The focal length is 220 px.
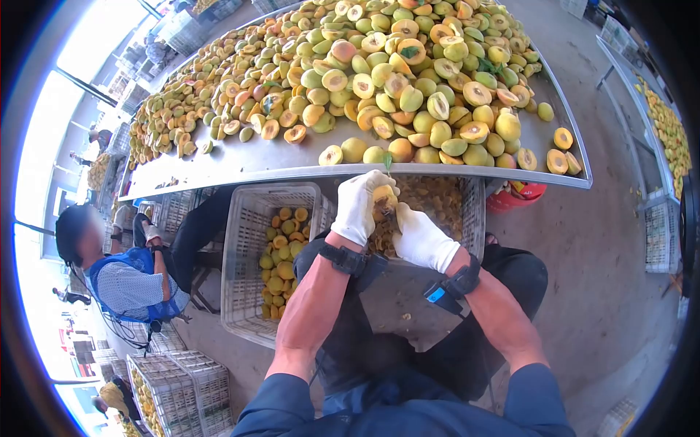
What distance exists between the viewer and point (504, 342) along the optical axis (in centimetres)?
25.6

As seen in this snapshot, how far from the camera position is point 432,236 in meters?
0.32

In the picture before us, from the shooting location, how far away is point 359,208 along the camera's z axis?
1.085ft

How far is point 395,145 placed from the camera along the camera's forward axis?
447 mm

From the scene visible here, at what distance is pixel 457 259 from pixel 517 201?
47.2cm

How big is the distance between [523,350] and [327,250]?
34.3 centimetres

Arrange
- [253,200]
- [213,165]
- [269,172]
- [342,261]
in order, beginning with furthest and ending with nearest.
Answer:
[253,200]
[213,165]
[269,172]
[342,261]

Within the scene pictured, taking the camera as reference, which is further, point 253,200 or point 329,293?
point 253,200

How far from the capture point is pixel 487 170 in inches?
14.91

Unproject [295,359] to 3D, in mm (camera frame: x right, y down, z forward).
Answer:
(-89, 193, 271)

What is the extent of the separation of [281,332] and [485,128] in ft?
1.73

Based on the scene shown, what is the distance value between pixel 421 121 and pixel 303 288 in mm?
396

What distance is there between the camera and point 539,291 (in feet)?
0.93

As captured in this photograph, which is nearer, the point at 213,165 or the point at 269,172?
the point at 269,172

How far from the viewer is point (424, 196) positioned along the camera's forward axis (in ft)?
2.44

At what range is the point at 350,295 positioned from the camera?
38.2 centimetres

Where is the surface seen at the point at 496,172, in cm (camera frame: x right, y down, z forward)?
(27.6, -10.5, 37.4)

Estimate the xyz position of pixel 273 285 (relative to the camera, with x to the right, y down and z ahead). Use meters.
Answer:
(-0.316, 0.226, 0.784)

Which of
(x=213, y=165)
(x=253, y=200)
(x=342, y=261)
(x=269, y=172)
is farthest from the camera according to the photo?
(x=253, y=200)

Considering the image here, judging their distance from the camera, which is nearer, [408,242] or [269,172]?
[408,242]

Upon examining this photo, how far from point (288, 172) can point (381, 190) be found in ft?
0.79

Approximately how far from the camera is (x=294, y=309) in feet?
1.05

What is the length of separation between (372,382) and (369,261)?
10.64 inches
